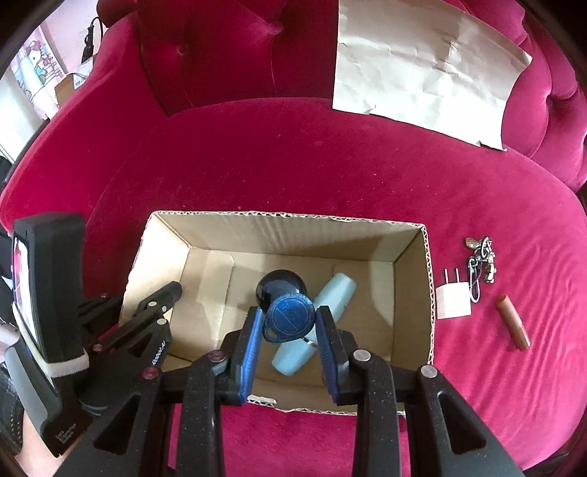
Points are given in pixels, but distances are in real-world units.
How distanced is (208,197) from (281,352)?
0.583 ft

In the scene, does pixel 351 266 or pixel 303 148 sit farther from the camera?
pixel 303 148

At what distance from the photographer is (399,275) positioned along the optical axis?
165 mm

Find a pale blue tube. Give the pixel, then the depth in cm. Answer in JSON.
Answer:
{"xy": [337, 294], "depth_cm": 16.2}

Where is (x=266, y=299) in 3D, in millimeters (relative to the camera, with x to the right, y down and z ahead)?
(-19, 42, 151)

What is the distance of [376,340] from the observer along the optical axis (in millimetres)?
159

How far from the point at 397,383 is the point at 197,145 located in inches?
13.29

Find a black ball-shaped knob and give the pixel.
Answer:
(281,288)

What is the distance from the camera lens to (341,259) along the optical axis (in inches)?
7.43

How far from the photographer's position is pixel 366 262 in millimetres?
185

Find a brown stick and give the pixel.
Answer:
[513,327]

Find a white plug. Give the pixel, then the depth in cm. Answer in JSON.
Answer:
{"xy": [454, 299], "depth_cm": 14.6}

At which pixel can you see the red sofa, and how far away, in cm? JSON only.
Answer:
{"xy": [294, 165], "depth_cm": 24.5}

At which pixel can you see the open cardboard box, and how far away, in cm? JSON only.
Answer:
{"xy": [428, 279], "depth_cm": 11.4}

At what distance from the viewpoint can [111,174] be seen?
0.290m

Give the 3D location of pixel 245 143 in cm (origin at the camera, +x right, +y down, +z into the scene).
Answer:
(-6.2, -12.6, 27.2)

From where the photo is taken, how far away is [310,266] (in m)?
0.190

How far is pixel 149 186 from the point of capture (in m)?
0.260

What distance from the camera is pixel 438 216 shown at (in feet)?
0.659

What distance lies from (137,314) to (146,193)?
0.193 meters

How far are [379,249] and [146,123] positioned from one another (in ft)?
1.513

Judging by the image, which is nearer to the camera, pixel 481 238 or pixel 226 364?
pixel 226 364

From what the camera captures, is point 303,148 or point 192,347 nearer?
point 192,347
